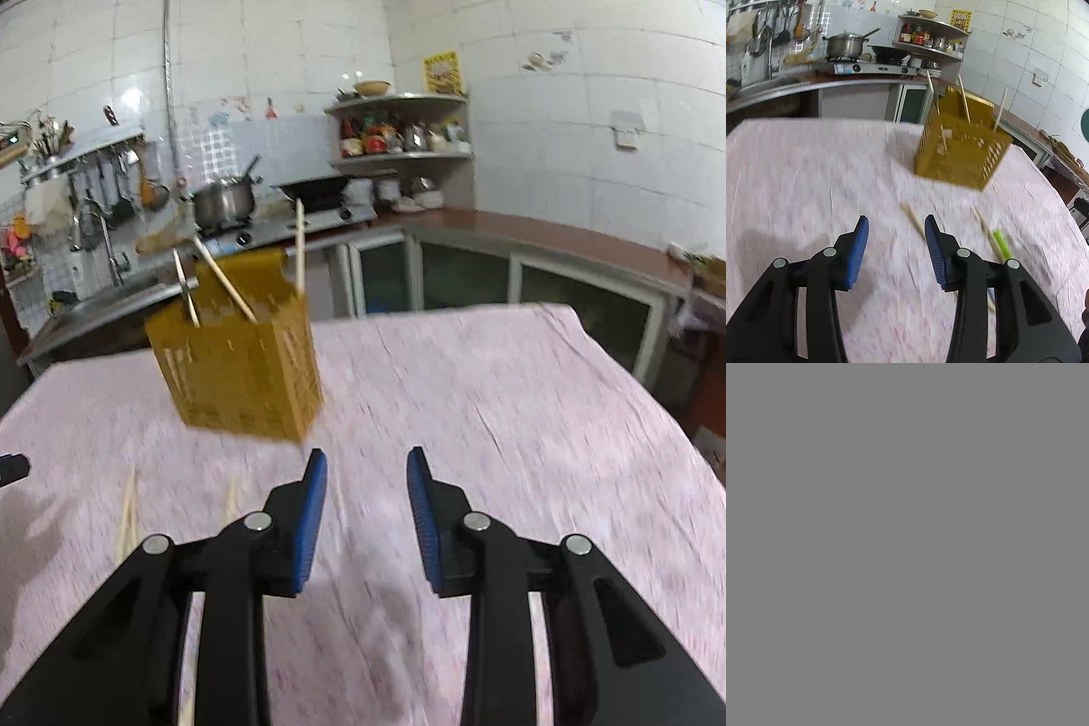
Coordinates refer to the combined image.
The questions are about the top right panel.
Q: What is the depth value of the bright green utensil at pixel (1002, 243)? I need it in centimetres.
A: It's 23.8 centimetres away.
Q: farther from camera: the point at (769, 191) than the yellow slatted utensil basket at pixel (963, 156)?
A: no
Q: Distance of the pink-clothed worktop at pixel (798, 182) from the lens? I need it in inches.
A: Close to 9.3 inches.
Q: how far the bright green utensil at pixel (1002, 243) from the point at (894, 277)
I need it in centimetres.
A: Somewhere around 18.0 centimetres.
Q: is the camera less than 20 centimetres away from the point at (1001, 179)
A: no
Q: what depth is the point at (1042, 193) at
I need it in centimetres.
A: Somewhere near 41.0 centimetres.
